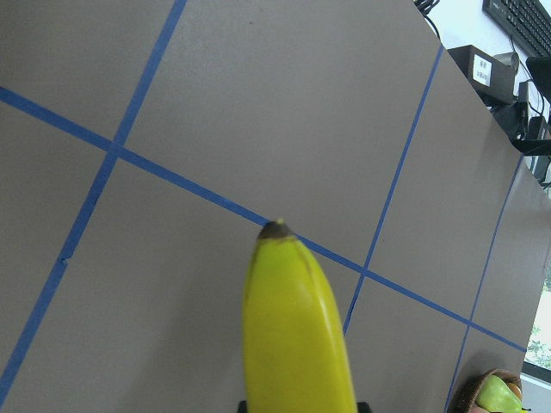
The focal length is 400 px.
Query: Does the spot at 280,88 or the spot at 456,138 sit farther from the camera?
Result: The spot at 456,138.
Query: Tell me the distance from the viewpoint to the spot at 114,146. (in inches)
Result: 13.8 inches.
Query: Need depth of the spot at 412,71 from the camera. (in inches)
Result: 24.2 inches.
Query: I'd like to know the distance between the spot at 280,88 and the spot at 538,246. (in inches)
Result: 37.0 inches.
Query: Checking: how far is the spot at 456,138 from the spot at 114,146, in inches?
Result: 23.6 inches.
